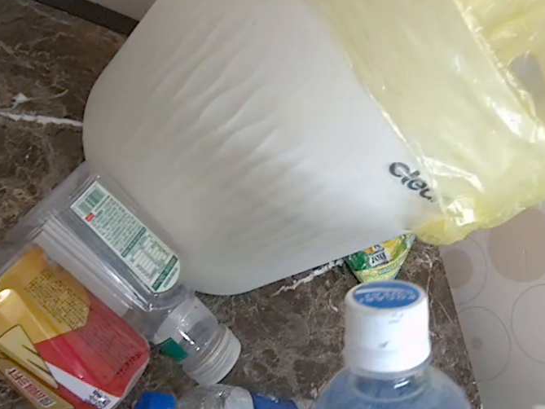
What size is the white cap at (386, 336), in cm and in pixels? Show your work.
True size ≈ 3.0 cm
Edges: (386, 280), (386, 372)
Apparent size = 372 − 280 = 92 px
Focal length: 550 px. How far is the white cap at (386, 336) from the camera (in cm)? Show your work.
Distance = focal length × true size ÷ apparent size = 550 × 3.0 ÷ 92 = 17.9 cm
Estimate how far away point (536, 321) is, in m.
0.776
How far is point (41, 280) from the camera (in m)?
0.299
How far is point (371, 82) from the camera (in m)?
0.259
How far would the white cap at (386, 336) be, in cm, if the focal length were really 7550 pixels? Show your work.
Distance = focal length × true size ÷ apparent size = 7550 × 3.0 ÷ 92 = 246.2 cm
